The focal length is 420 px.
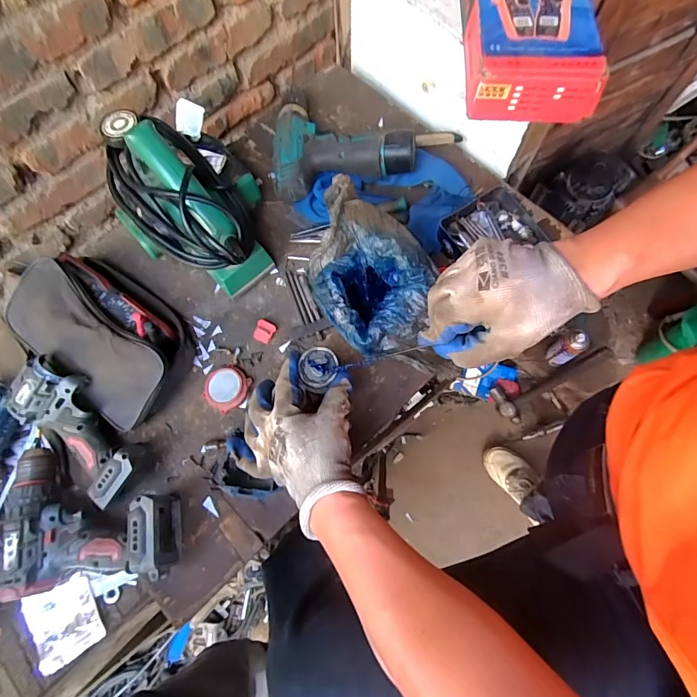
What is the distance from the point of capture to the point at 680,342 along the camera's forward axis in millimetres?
1070

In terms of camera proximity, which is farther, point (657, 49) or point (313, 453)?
point (657, 49)

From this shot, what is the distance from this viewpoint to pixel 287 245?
23.76 inches

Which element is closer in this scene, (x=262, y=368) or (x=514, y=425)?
(x=262, y=368)

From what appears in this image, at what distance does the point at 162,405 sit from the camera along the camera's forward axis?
52.8 centimetres

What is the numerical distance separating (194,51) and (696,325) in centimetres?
123.8

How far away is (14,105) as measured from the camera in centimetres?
53.6

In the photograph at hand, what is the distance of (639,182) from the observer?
1.189m

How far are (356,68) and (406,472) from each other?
1088 mm

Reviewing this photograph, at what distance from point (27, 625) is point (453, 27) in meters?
0.873

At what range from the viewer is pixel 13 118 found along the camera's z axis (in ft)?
1.793

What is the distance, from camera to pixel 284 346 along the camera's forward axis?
0.555 meters

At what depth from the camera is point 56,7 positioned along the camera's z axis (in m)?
0.500

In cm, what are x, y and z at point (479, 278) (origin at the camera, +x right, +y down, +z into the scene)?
(9.8, -5.3, 31.6)

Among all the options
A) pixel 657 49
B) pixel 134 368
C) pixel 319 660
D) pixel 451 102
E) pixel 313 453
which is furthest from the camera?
pixel 657 49

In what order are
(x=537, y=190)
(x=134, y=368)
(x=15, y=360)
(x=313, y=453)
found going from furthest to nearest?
(x=537, y=190) > (x=15, y=360) > (x=134, y=368) > (x=313, y=453)

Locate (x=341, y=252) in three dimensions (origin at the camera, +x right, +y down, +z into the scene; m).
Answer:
(-0.008, -0.115, 0.502)

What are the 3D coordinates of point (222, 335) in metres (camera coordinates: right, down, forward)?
(-0.168, -0.017, 0.562)

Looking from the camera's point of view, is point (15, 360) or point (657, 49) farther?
point (657, 49)

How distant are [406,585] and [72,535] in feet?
1.186

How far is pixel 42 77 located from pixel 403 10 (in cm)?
49.0

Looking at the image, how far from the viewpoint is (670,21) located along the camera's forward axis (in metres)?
0.861

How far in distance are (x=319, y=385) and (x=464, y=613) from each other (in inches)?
9.61
